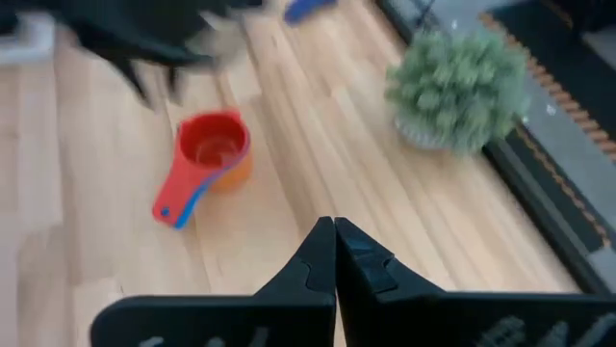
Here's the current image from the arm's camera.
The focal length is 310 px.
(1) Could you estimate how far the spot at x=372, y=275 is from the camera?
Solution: The depth is 67 millimetres.
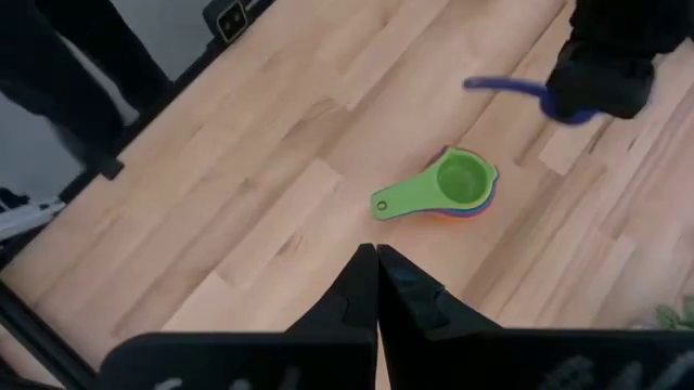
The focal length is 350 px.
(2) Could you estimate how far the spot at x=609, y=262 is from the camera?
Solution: The depth is 437 millimetres.
